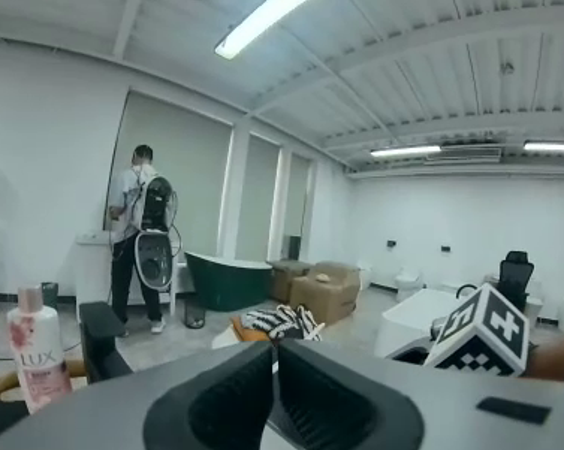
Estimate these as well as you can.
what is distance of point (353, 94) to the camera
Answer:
2.36 m
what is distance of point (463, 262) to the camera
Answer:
3.56 m
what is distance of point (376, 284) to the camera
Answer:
4.71 m
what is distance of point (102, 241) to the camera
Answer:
1.73 m
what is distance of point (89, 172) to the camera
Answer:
1.94 m
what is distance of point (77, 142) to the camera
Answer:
1.80 m
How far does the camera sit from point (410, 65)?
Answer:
1.90 m
